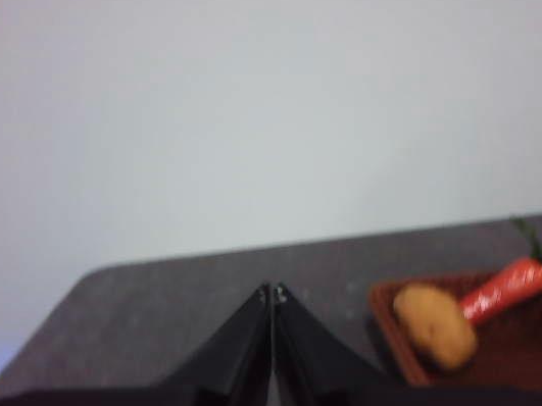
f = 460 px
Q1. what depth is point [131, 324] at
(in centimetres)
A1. Approx. 62.3 cm

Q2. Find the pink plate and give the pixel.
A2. I'd need a view that shows the pink plate, and this one doesn't.

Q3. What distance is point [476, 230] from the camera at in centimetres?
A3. Approx. 80.7 cm

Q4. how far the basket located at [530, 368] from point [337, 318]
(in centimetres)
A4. Approx. 21.5 cm

